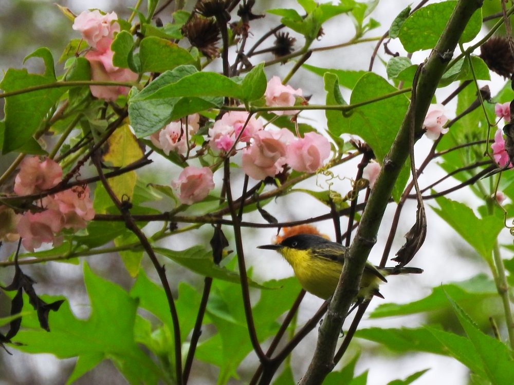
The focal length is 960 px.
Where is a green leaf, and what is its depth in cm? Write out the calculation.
Location: (370, 117)
Endpoints: (327, 72), (407, 178)
Apparent span = sqrt((407 - 327)**2 + (178 - 72)**2) = 133 px
Real span ~ 7.2 cm
Depth = focal length * real span / apparent span = 960 * 7.2 / 133 = 52.0 cm
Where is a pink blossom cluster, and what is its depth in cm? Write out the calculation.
Location: (252, 142)
Endpoints: (166, 152), (322, 135)
Apparent span = sqrt((322 - 166)**2 + (152 - 135)**2) = 157 px
Real span ~ 9.0 cm
Depth = focal length * real span / apparent span = 960 * 9.0 / 157 = 55.0 cm
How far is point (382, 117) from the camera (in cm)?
51.8
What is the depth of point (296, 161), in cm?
55.2
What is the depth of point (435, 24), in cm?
48.4
